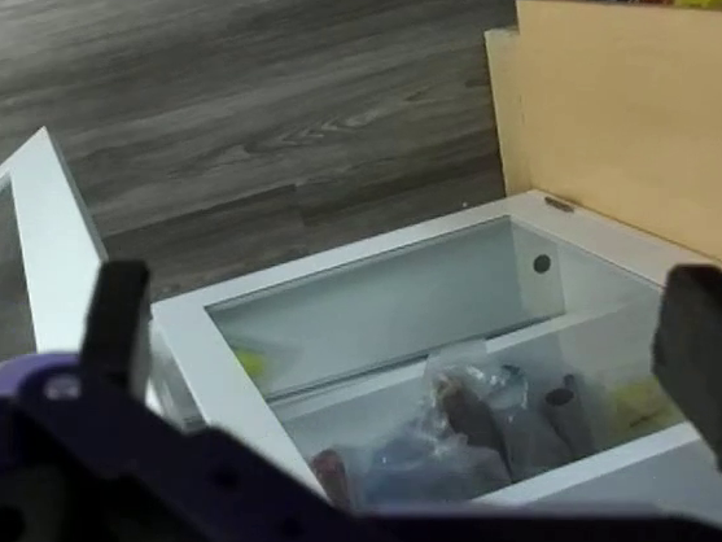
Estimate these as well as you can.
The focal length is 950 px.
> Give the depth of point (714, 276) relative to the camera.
6.2 in
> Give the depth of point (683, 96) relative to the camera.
45.8 in
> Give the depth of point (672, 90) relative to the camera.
46.4 in
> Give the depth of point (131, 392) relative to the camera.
4.7 in
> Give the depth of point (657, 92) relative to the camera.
47.3 in
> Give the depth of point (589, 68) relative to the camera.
51.8 in
